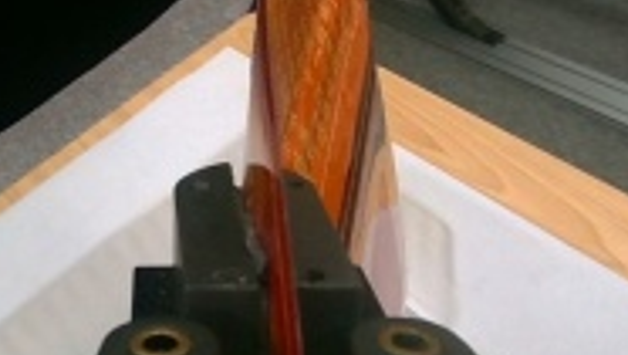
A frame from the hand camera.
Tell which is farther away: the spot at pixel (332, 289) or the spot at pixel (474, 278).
spot at pixel (474, 278)
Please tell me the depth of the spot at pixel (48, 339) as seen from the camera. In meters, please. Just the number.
0.374
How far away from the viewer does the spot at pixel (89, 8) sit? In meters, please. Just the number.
1.453
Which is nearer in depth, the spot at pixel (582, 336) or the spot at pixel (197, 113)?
spot at pixel (582, 336)
